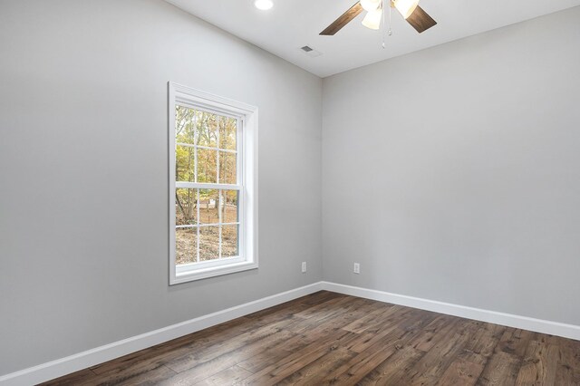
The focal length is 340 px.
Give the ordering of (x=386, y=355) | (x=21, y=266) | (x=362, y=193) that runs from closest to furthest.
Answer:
1. (x=21, y=266)
2. (x=386, y=355)
3. (x=362, y=193)

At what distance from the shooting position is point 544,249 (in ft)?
10.2

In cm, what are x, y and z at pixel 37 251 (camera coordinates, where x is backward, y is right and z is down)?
(-221, -162, 37)

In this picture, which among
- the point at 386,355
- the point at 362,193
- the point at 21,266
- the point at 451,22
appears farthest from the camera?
the point at 362,193

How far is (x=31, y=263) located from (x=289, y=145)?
9.07 ft

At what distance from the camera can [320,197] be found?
4.64 m

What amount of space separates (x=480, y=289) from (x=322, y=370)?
1.95 metres

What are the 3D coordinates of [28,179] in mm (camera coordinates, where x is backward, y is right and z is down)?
(-2182, -1657, -83)

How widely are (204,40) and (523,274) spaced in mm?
3674

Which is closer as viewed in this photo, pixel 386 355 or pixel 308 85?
pixel 386 355

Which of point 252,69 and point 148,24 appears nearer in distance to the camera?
point 148,24

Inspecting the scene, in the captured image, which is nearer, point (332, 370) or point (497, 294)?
point (332, 370)

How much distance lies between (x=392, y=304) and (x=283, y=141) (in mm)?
2263

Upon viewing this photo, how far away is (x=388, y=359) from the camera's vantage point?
2.59 meters

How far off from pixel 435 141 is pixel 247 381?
9.71 ft

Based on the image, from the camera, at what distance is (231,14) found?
3092 mm

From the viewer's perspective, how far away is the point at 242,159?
3730 mm

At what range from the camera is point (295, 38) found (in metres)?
3.55

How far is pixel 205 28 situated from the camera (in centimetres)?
323

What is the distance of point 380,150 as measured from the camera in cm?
414

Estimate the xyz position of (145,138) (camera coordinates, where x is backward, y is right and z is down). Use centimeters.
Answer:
(-278, -117, -44)

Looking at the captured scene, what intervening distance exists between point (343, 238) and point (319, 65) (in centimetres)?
220

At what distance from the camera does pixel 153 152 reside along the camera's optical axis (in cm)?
283
